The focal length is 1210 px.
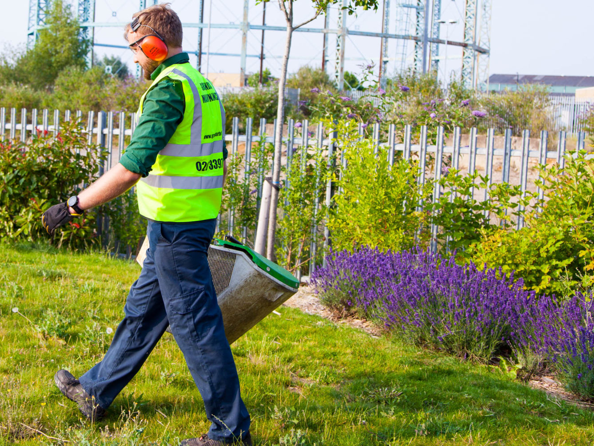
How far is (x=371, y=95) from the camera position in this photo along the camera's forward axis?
1434 cm

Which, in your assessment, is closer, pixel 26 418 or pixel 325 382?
pixel 26 418

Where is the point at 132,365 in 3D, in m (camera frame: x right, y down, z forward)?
(-0.74, 0.64, 5.46)

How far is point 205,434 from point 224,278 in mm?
693

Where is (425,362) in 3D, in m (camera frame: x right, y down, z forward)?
(0.83, 0.90, 7.84)

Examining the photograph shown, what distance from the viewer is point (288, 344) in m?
8.23

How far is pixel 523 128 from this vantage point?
3034cm

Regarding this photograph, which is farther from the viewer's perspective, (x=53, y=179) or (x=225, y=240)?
(x=53, y=179)

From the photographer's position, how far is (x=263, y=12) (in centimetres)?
6619

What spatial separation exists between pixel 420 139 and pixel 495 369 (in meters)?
4.65

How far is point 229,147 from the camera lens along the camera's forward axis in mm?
16441

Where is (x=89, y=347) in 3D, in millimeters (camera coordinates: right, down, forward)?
(-1244, 744, 7270)

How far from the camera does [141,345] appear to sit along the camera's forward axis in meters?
5.48

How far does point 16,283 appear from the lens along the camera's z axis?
9.75m

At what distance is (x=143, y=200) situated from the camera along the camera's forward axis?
5034 millimetres

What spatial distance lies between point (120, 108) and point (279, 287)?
27437 millimetres

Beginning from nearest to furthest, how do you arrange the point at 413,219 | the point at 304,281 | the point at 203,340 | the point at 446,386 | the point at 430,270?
the point at 203,340 → the point at 446,386 → the point at 430,270 → the point at 413,219 → the point at 304,281

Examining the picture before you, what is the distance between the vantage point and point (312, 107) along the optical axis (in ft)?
49.0

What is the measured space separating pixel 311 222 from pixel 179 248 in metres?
7.56

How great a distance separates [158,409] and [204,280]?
115cm

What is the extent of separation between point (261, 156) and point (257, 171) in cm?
23

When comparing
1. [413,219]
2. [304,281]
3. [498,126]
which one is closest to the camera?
[413,219]

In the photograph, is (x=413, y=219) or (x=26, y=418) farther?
(x=413, y=219)
